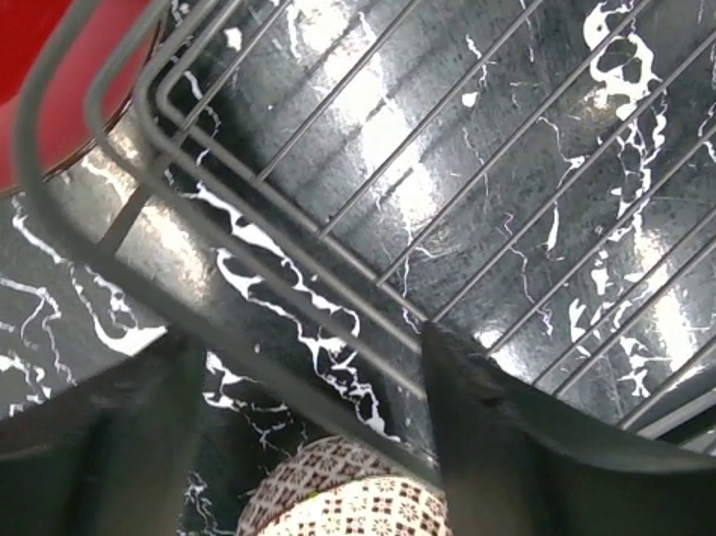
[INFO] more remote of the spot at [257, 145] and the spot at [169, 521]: The spot at [257, 145]
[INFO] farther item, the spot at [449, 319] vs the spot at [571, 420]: The spot at [449, 319]
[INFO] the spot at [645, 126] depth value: 250 mm
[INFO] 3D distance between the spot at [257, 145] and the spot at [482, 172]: 91 mm
